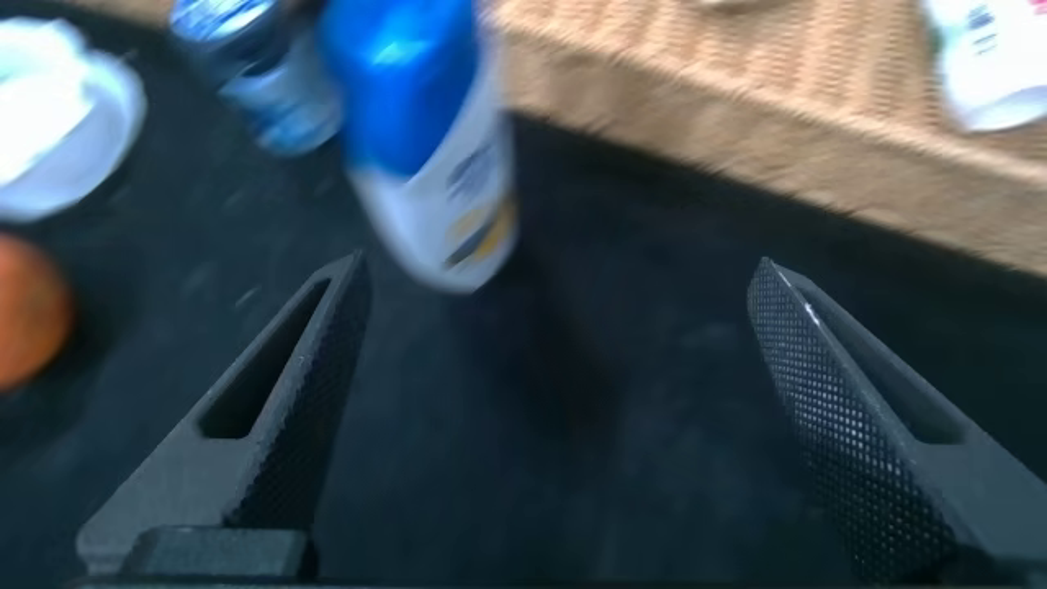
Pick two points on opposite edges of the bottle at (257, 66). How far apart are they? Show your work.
True size ≈ 4.7 cm
Endpoints: (221, 96), (297, 33)
Apparent size = √((297 - 221)² + (96 - 33)²) = 99 px
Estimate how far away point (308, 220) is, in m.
0.28
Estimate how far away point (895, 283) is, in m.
0.26
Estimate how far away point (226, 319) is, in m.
0.27
